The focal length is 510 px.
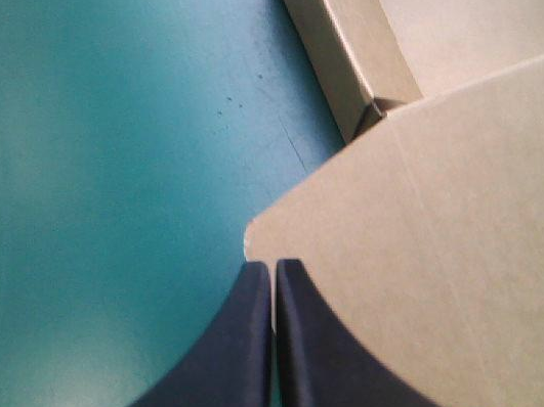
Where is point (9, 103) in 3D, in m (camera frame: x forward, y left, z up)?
(0.373, 0.194, 0.074)

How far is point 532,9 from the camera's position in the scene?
38.9 cm

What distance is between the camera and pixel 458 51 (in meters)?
0.38

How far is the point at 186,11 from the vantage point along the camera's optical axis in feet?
1.28

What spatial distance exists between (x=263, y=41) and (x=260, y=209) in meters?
0.13

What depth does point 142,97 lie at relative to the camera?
0.38m

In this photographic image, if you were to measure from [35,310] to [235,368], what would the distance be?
307mm

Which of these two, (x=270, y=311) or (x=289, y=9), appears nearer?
(x=270, y=311)

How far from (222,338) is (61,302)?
0.29 metres

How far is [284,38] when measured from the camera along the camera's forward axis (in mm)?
386

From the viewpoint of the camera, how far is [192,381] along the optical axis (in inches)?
2.86

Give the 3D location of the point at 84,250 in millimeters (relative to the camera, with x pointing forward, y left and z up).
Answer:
(349, 128, -31)

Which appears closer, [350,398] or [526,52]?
[350,398]

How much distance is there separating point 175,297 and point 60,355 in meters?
0.08

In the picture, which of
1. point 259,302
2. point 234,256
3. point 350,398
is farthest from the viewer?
point 234,256

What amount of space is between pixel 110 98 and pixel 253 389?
13.47 inches

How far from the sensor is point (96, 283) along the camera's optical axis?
13.54 inches

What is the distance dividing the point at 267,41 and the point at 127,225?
0.17 meters

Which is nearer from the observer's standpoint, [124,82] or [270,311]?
[270,311]

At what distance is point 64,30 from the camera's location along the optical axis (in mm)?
386

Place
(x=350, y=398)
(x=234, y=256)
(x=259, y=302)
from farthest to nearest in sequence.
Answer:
(x=234, y=256) > (x=259, y=302) > (x=350, y=398)

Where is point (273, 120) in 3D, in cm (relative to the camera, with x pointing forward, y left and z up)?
(37.2, -0.1, 6.2)

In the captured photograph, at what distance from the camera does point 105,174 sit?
0.36 meters
